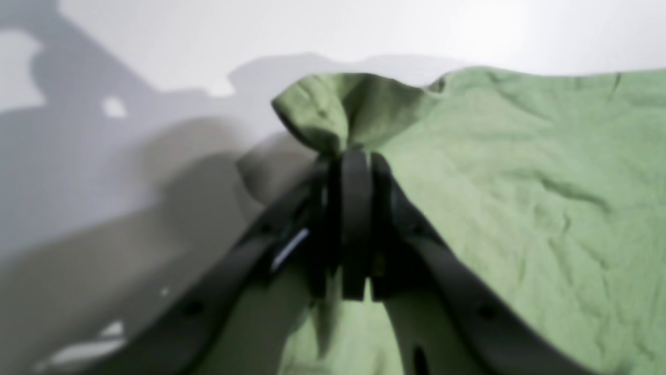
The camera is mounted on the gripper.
Depth reading at the spot at (567, 123)? A rough figure will do. Don't use digits. Answer: twenty-six centimetres
So how far away from us is the spot at (632, 308) in this picture? A rough figure will do. Don't use digits. Answer: twenty-nine centimetres
Depth estimate for the spot at (286, 258), please. A rough figure will do. Don't use digits. Answer: eight centimetres
From the camera, how far is the spot at (533, 65)? A rough figure will do. Don't use digits. Answer: twenty-three centimetres
How much distance separates the camera from the spot at (570, 208)? A rough figure will do. Don't use digits. Answer: twenty-six centimetres
depth of the spot at (447, 174)
A rough figure will do. Don't use digits. Answer: twenty-two centimetres
